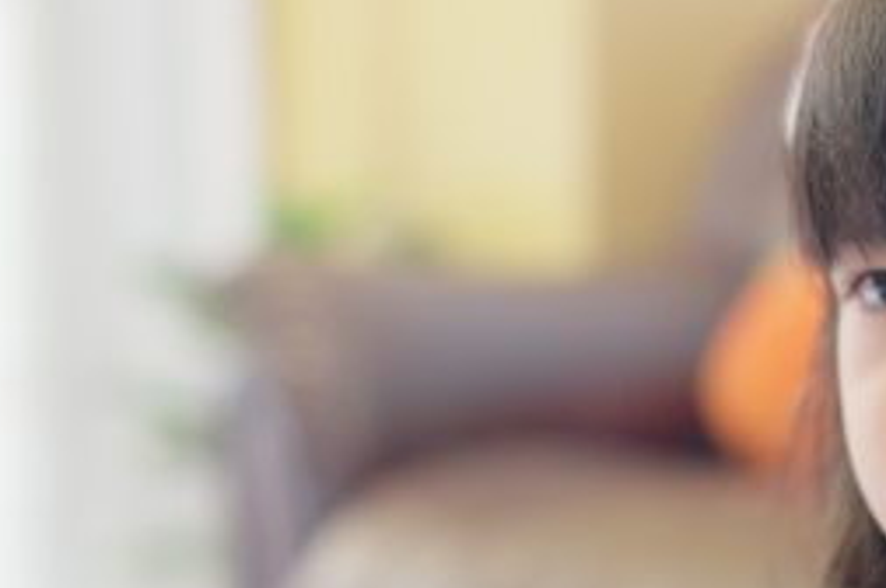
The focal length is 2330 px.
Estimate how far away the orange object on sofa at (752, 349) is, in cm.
221.3
